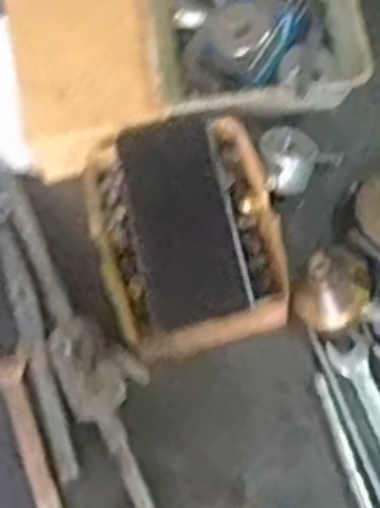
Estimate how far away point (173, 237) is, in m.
0.678
